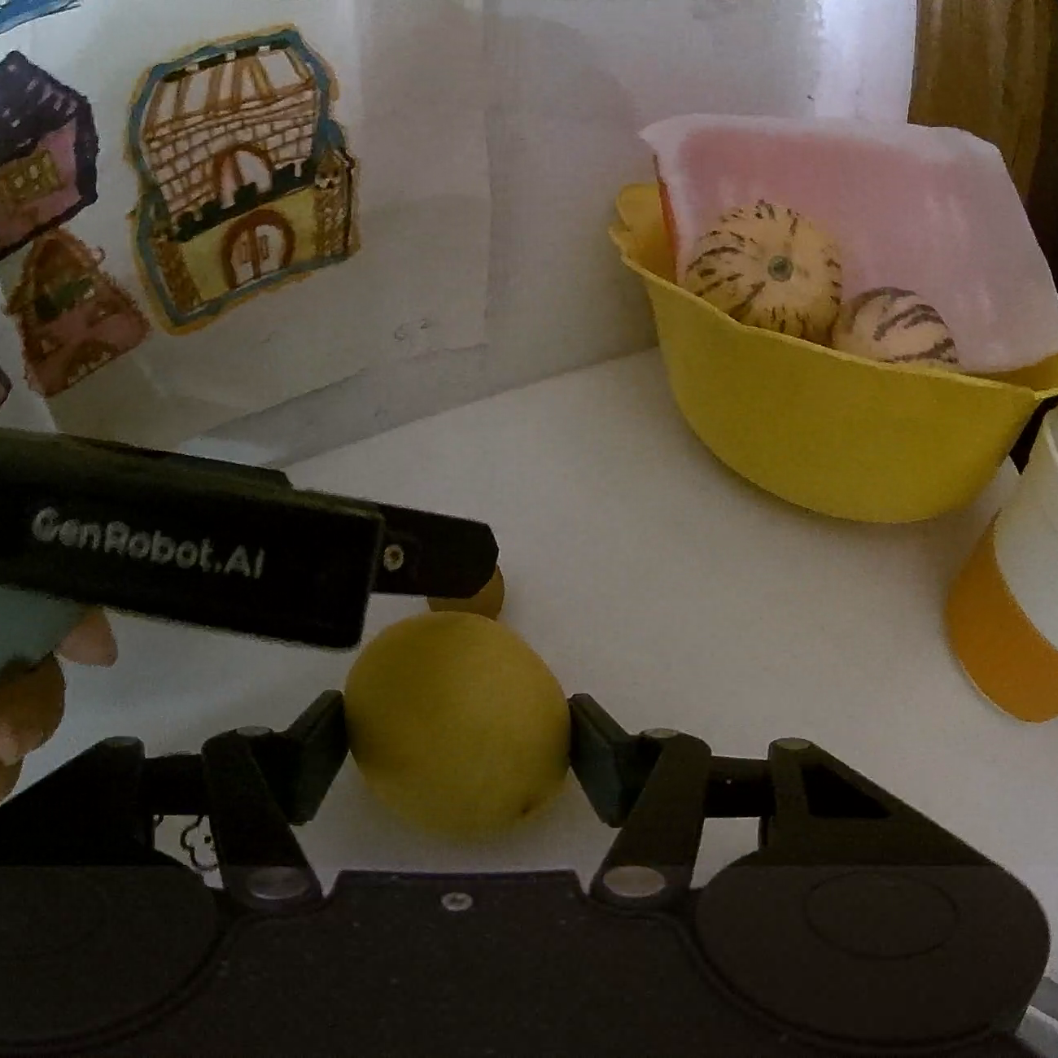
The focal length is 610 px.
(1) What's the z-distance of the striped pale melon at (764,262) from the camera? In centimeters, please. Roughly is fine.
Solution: 15 cm.
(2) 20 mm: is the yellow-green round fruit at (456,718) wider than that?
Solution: Yep.
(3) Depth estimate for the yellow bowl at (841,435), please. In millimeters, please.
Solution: 164 mm.
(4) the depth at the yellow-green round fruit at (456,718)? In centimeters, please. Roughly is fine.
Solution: 12 cm.
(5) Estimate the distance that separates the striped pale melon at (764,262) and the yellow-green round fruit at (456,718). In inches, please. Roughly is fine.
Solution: 6 in.
